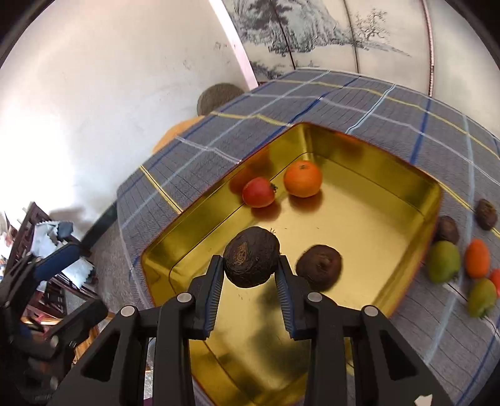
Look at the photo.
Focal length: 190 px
the orange fruit near (302,179) distance to camera: 7.0 in
the orange fruit near (302,179) real width: 1.5 in
the dark brown fruit near (252,254) physical width: 1.5 in
